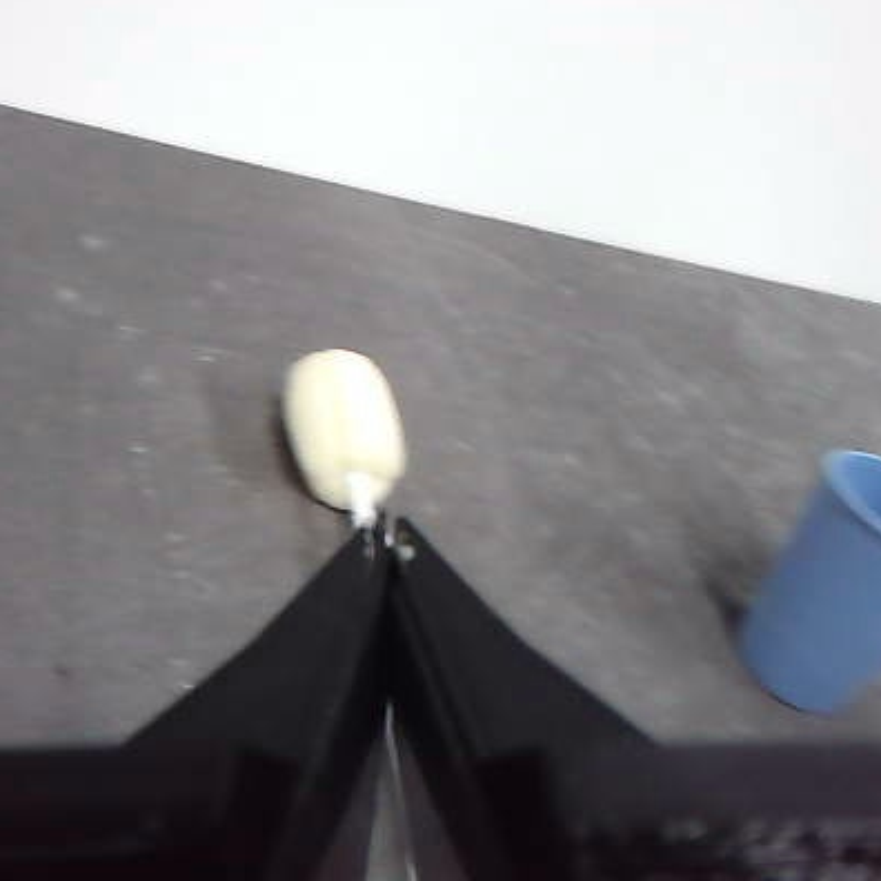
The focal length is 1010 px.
> With 16 cm more along my pointing direction, would I still be short of the cup? Answer yes or no.
Yes
> Camera view: the cup left or right of the gripper?
right
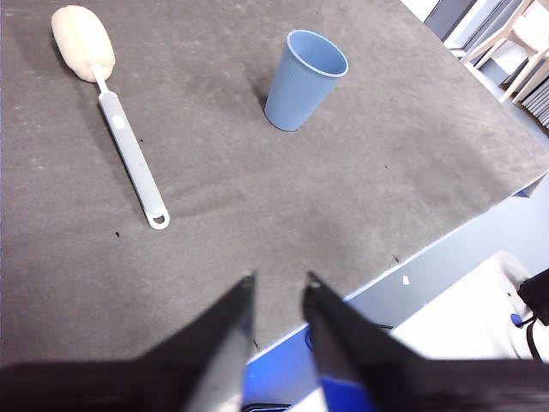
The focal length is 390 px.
> With 10 cm more along my pointing direction, would I still be short of the cup brush at column 129, row 154? Answer yes or no.
Yes
> Camera view: the cup brush at column 129, row 154 left or right of the gripper?
left
